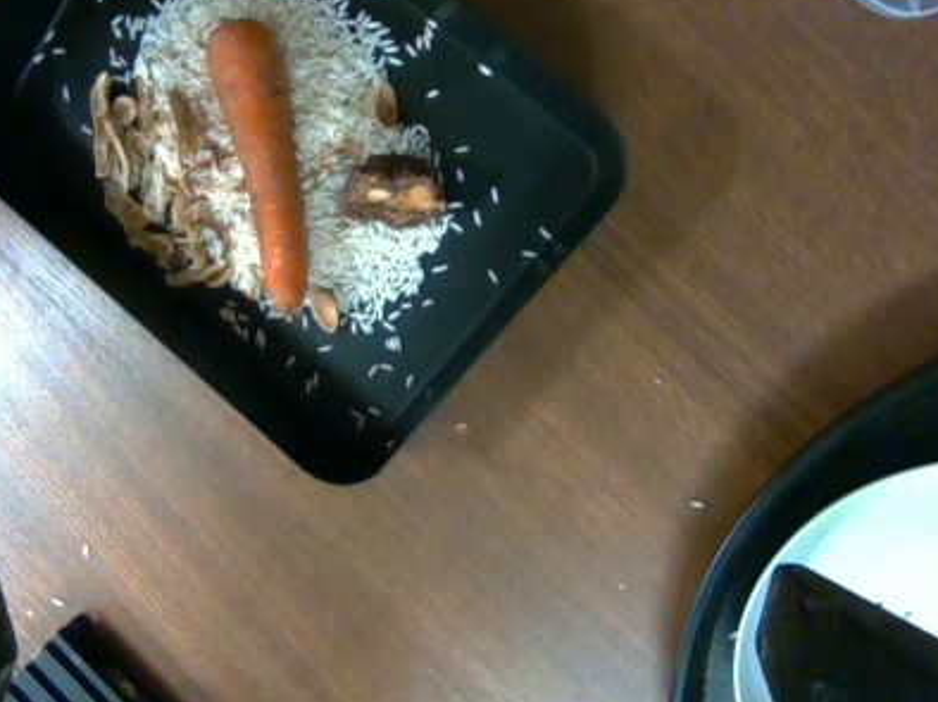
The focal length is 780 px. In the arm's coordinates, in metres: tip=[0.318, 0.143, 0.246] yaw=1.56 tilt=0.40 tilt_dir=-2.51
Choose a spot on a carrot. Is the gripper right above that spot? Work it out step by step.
Carrot: at (244, 58)
Going straight down, the gripper lands at: (533, 337)
Error right in the picture: about -0.119 m
Error up in the picture: about 0.116 m
Picture right, in the arm's axes = (cos(yaw), sin(yaw)) = (cos(1.56), sin(1.56)) = (0.011, 1.000)
Picture up, in the arm's axes = (-sin(yaw), cos(yaw)) = (-1.000, 0.011)
Move = error right * picture right + error up * picture up = -0.119 * (0.011, 1.000) + 0.116 * (-1.000, 0.011) = (-0.117, -0.118) m
New position = tip + move = (0.318, 0.143) + (-0.117, -0.118) = (0.201, 0.025) m
Distance to move = sqrt((-0.117)^2 + (-0.118)^2) = 0.166 m
Lined up (within 0.02 m)? 0.166 >= 0.02, so no
